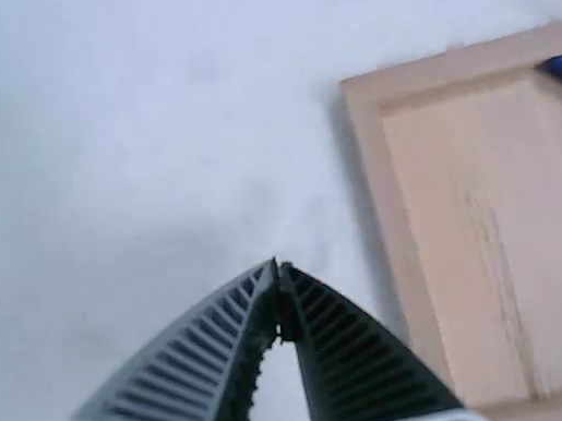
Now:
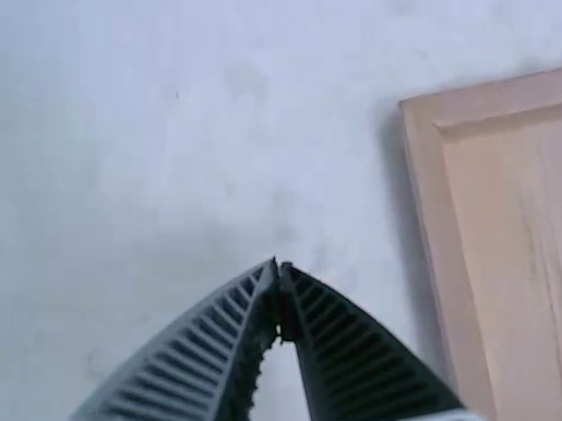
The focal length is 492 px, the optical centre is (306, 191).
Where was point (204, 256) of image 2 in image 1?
[173, 235]
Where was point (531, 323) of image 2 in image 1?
[474, 275]
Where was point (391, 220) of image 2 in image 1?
[341, 191]
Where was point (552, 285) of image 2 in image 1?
[490, 239]
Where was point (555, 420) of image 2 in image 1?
[503, 363]
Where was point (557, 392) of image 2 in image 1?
[501, 337]
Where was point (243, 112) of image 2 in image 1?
[202, 102]
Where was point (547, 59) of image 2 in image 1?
[471, 37]
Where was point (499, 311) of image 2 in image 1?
[443, 266]
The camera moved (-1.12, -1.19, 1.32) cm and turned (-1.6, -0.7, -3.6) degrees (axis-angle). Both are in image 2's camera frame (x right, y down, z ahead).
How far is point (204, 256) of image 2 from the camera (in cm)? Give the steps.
Same point in image 1: (173, 235)
Lens distortion: small
With the camera's turn undone = (173, 235) rotated by (1.6, 0.7, 3.6) degrees = (178, 213)
Disparity in y = 213 - 256 = -43 px
Pixels from centre = 213 - 191 = 22 px
Depth = (focal length × move down - pixels from centre × move ahead) / disparity = (492 × (-1.19) - 22 × 1.32) / (-43) = (-585.48 - 29.04) / (-43) = -614.52 / (-43) = 14.3 cm
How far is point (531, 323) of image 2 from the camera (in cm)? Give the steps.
Same point in image 1: (474, 275)
Lens distortion: small
With the camera's turn undone = (474, 275) rotated by (1.6, 0.7, 3.6) degrees = (475, 272)
Disparity in x = 475 - 531 = -56 px
Pixels from centre = 475 - 306 = 169 px
Depth = (focal length × move right - pixels from centre × move ahead) / disparity = (492 × (-1.12) - 169 × 1.32) / (-56) = (-551.04 - 223.08) / (-56) = -774.12 / (-56) = 13.8 cm
